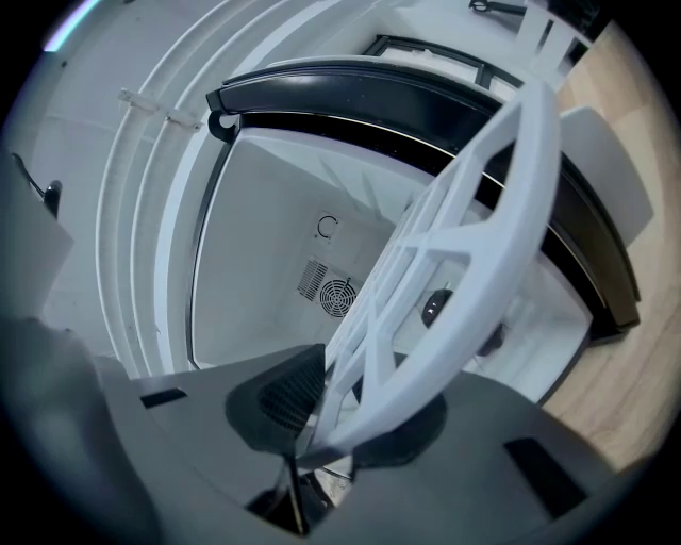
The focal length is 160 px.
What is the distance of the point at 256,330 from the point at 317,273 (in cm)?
20.4

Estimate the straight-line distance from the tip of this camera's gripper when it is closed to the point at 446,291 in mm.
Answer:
162

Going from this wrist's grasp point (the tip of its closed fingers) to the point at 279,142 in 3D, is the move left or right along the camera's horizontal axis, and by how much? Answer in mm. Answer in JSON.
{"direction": "left", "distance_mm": 49}

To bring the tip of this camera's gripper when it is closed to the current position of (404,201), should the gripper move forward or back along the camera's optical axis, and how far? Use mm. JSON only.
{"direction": "forward", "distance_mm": 23}

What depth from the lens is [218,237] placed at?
0.561 ft

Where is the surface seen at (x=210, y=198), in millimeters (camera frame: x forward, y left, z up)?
(145, 150, 79)

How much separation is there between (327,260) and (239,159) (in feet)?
0.770

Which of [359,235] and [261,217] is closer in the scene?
[261,217]

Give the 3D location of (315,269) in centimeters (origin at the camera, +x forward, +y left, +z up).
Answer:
(34.3, 5.5, -0.5)

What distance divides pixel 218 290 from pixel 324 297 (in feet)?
0.654

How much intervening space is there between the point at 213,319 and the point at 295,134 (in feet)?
0.928

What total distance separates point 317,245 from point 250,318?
8.44 inches

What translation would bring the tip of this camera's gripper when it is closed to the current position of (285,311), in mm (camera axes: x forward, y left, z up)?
(272, 131, -56)

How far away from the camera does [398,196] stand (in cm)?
12.6

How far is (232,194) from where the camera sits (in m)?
0.158

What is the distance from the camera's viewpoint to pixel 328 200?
30.4 cm

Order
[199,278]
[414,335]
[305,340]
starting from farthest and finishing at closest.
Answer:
[305,340] > [414,335] > [199,278]

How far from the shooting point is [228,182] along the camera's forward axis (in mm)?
147

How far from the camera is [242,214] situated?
184mm

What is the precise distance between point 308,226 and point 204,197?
0.206 meters

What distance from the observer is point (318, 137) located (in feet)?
0.338

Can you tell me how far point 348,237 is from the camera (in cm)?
31.4

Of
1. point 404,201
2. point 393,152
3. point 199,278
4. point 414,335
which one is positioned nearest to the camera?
point 393,152

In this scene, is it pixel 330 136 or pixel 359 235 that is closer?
pixel 330 136

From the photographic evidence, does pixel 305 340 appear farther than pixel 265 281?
Yes

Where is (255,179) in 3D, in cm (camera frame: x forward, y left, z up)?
(17.1, 10.6, 11.0)

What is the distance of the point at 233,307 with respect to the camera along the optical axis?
0.249m
